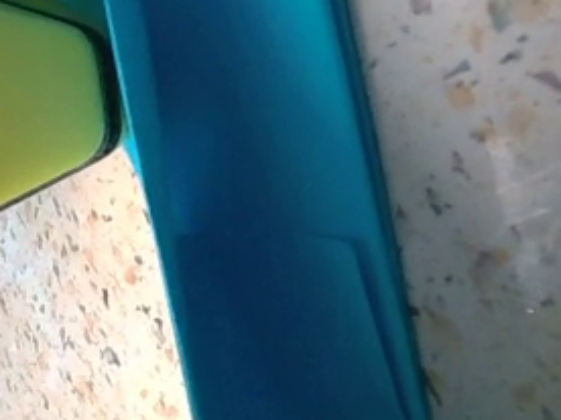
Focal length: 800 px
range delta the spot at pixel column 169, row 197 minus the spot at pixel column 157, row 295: -3.2cm
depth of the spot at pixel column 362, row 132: 7.9cm
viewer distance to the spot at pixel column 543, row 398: 7.1cm
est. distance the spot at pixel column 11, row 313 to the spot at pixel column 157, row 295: 7.2cm
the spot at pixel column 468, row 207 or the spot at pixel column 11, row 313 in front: the spot at pixel column 468, row 207
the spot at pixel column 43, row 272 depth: 15.9cm
